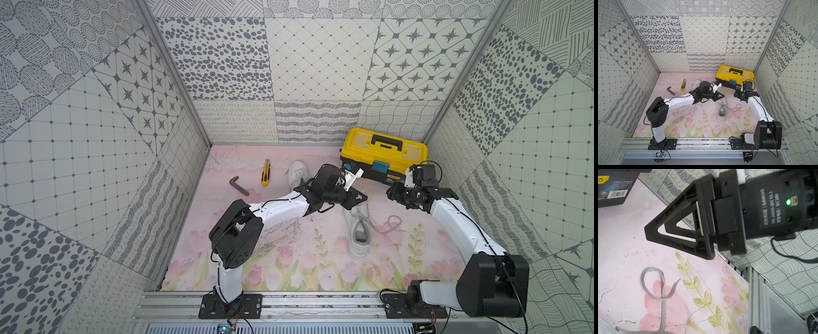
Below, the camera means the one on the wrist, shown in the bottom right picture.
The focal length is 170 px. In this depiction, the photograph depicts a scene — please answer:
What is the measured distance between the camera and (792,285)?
64.4 centimetres

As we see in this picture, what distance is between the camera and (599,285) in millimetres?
244

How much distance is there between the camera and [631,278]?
11.41 inches

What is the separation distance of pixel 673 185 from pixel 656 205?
11.6cm

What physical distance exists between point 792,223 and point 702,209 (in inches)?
3.07

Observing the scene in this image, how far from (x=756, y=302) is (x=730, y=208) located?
1.474 ft

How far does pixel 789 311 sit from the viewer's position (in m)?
0.647

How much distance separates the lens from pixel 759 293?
22.80 inches

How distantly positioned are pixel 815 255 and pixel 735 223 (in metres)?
0.502

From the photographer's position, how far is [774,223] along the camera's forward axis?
16.2cm

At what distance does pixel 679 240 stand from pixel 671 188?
407 millimetres

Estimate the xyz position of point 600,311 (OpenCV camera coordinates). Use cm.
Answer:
(-16.0, 8.4, 22.9)

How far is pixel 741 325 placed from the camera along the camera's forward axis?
0.439 m

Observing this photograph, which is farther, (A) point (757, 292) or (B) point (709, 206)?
(A) point (757, 292)

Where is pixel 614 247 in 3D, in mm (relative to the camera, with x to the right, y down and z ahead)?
(-175, -7, 294)

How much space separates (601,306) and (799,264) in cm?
56.6

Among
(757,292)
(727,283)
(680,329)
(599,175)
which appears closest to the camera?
(599,175)

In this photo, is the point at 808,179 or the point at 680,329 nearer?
the point at 808,179

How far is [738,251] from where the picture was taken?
5.99 inches

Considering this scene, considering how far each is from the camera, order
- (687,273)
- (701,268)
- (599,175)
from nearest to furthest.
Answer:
(599,175)
(687,273)
(701,268)

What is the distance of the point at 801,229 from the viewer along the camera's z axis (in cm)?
16.7

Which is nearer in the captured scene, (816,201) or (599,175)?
(816,201)

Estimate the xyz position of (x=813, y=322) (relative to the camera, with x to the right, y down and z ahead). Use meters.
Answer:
(0.366, 0.237, 0.682)
